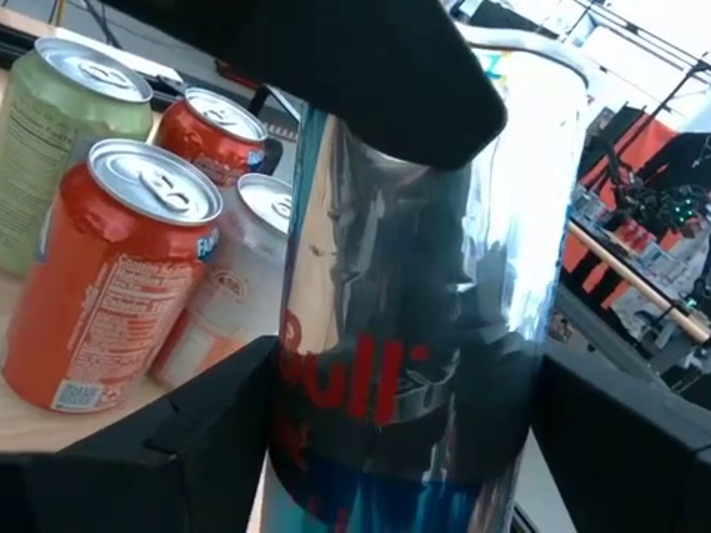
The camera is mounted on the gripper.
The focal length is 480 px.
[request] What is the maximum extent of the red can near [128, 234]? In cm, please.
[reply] 13.0 centimeters
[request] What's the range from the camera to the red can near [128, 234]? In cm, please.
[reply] 18.2 centimeters
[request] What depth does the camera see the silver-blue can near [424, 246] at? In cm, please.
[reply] 7.8 centimeters
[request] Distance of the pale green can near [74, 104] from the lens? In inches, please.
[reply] 8.9 inches
